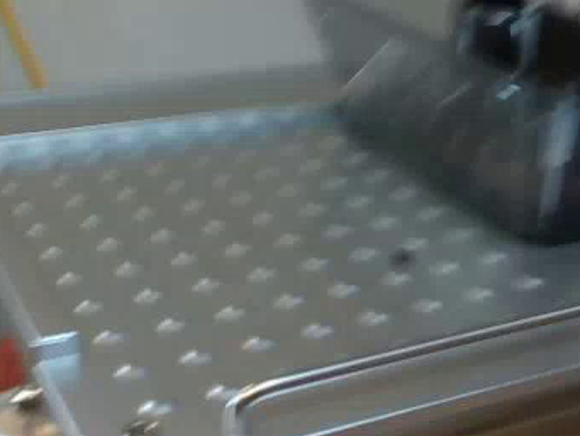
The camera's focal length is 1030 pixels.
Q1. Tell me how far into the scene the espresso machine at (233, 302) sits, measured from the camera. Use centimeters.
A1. It's 29.2 centimeters away.

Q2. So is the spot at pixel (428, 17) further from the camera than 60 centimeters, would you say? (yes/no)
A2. No

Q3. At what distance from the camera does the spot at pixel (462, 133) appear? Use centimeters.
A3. Estimated at 35.0 centimeters.

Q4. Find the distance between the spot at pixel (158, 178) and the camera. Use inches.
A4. Depth: 14.7 inches.

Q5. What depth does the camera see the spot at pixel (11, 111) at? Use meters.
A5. It's 0.415 meters away.

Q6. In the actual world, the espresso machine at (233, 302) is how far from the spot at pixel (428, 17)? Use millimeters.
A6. Roughly 146 millimeters in a straight line.

